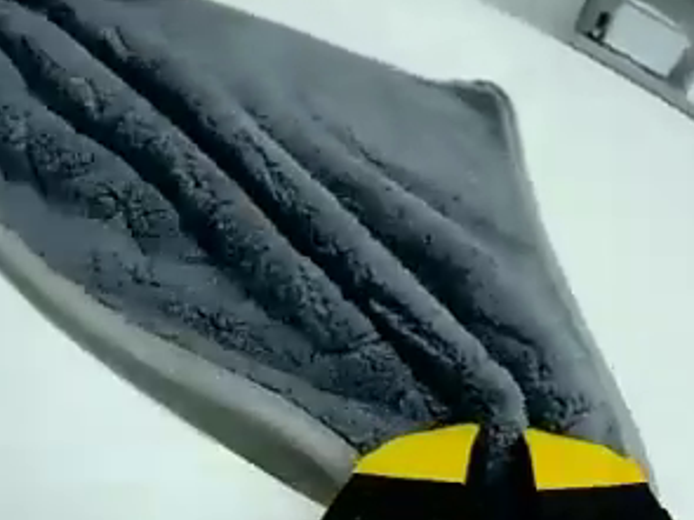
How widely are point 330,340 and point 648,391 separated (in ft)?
0.384

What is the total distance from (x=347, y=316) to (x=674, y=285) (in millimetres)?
192

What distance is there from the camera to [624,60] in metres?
1.852

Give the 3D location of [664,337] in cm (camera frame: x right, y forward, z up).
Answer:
(13.6, 18.4, -3.8)

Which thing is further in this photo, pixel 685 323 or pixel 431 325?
pixel 685 323

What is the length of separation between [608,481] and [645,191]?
1.045 feet

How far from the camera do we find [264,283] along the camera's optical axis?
14.5 centimetres

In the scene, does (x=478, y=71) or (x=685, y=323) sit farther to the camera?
(x=478, y=71)

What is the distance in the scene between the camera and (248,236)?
149 millimetres

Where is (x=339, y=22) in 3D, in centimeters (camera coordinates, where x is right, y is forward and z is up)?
(-1.5, 40.7, 20.7)

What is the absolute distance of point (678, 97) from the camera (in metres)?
1.831

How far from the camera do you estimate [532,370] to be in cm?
13.8

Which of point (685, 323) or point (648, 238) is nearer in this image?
point (685, 323)

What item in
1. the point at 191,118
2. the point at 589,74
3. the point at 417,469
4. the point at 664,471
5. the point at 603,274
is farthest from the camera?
the point at 589,74

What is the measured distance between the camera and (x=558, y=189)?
272 mm

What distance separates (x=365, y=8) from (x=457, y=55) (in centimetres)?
12.4

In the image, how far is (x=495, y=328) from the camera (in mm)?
146

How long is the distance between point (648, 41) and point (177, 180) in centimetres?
241.1

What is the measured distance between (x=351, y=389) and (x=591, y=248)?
0.159 m

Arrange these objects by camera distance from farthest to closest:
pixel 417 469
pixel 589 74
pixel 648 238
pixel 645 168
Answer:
pixel 589 74 > pixel 645 168 > pixel 648 238 > pixel 417 469

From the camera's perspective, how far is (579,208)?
261mm

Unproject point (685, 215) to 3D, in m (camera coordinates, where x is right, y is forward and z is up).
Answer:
(0.260, 0.320, 0.030)

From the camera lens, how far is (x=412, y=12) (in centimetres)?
55.6
